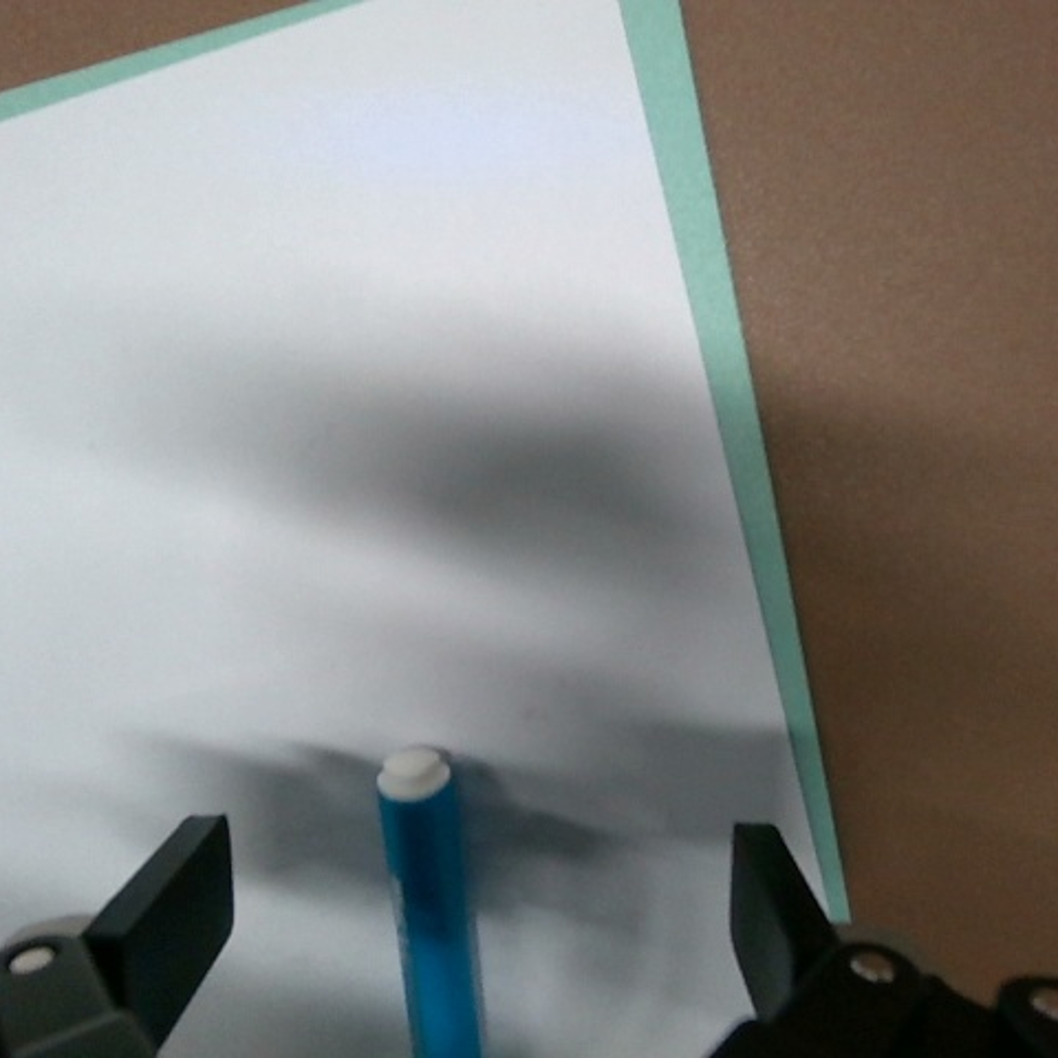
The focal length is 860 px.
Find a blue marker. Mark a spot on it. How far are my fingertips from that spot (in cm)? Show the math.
Where the fingertips would meet: pixel (489, 843), depth ≈ 16.4 cm
Blue marker: pixel (430, 915), depth ≈ 18.0 cm
Ahead = object depth − fingertip depth = 18.0 − 16.4 = 1.6 cm
Right of the fingertips ≈ -1.4 cm
Down from the fingertips ≈ 2.1 cm
Distance = √(ahead² + right² + down²) = √(1.6² + (-1.4)² + 2.1²) = 3.0 cm
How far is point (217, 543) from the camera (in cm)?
17.9
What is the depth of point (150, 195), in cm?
16.6
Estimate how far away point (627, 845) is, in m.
0.19
